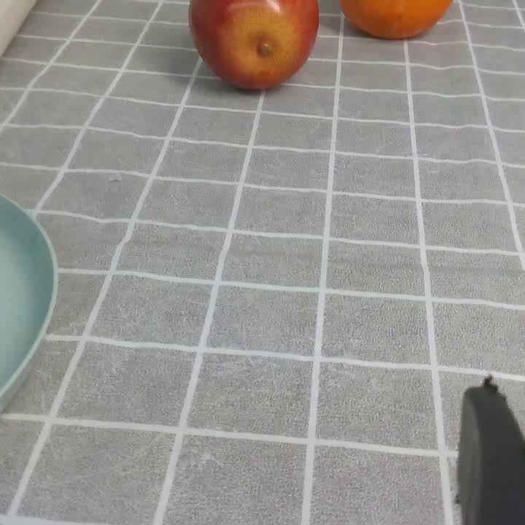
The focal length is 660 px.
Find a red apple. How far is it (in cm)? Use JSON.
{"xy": [254, 35], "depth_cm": 39.1}
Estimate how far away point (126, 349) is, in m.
0.273
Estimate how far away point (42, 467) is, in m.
0.233
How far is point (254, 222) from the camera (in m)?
0.337
